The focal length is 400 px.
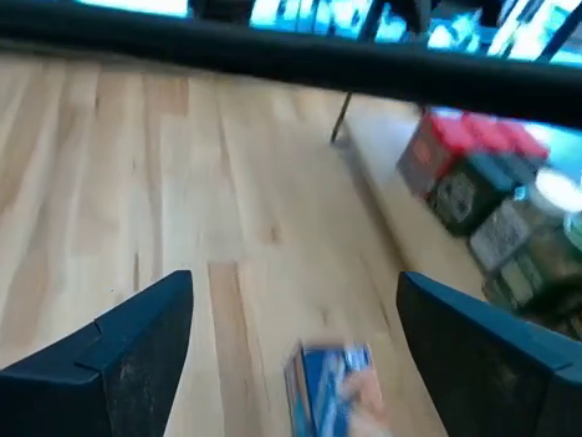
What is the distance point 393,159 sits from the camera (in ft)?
1.75

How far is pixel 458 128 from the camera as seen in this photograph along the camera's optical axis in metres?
0.46

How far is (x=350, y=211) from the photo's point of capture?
51.7cm

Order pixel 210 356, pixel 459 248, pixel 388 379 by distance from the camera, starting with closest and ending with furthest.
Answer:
1. pixel 210 356
2. pixel 388 379
3. pixel 459 248

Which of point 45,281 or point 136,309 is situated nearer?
point 136,309

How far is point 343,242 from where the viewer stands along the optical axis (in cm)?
47.7

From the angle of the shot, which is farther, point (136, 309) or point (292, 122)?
point (292, 122)

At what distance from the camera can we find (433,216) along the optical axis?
0.48m

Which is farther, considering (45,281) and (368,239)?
(368,239)

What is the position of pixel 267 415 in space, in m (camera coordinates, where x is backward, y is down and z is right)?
(-0.326, 0.161, -0.019)

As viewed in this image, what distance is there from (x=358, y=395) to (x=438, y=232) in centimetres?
23.1

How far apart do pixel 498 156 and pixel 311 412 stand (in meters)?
0.33

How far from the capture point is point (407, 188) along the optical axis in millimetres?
501

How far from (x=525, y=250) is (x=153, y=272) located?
345 millimetres

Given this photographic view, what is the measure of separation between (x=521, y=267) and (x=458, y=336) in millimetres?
343

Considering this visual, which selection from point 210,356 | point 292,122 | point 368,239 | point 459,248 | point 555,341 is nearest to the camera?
point 555,341

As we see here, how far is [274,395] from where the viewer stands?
13.32 inches

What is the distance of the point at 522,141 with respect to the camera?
18.54 inches

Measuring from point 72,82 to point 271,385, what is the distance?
492mm

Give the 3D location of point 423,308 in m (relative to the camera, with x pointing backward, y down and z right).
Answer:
(-0.094, 0.020, 0.030)

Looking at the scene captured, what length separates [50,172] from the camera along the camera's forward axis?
432 millimetres

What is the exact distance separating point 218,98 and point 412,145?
0.976ft

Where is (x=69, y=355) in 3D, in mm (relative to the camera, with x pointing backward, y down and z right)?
(-59, 21, -34)
